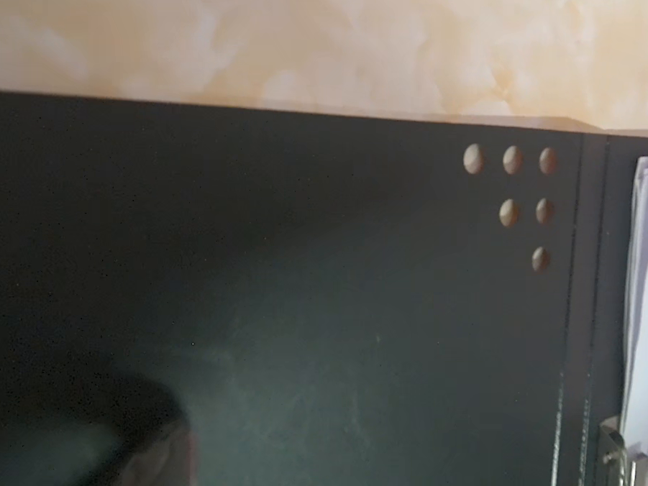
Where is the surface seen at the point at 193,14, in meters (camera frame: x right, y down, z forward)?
(-0.025, -0.042, 0.095)

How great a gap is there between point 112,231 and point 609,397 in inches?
6.99

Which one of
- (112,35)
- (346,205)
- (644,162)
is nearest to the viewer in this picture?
(112,35)

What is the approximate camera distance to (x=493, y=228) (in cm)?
13.6

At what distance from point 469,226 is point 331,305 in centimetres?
4.4

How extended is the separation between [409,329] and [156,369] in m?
0.060

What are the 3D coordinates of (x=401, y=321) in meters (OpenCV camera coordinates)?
(0.021, 0.019, 0.129)

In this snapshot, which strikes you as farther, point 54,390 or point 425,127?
point 425,127

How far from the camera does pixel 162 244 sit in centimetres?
10.1

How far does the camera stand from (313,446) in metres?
0.124

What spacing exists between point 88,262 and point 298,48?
0.055 meters

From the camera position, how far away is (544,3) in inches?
5.17

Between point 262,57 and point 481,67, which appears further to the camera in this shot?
point 481,67

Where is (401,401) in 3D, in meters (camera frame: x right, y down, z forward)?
(0.022, 0.039, 0.133)

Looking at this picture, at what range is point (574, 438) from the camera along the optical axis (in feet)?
0.563

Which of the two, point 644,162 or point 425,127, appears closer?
point 425,127

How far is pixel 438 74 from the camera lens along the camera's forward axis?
12.0cm

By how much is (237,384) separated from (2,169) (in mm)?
57

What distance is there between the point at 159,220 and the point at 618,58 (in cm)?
15.5

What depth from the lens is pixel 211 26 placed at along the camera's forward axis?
0.097 metres

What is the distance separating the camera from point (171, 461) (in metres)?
0.099

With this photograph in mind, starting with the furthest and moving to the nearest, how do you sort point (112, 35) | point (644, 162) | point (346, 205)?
point (644, 162)
point (346, 205)
point (112, 35)

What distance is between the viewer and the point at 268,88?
0.104 metres
